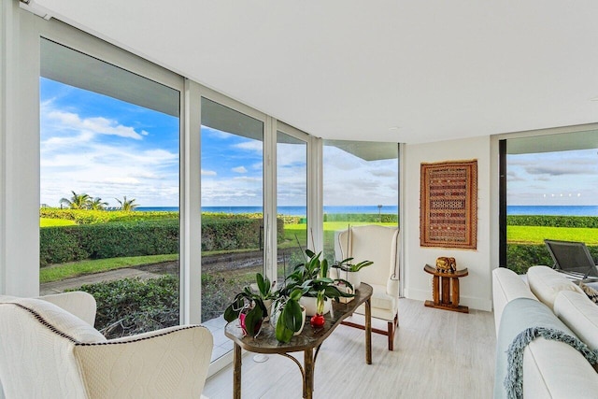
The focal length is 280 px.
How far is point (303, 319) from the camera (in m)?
1.668
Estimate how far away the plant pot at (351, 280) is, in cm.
243.6
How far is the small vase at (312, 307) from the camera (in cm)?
180.6
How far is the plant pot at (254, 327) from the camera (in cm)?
153.6
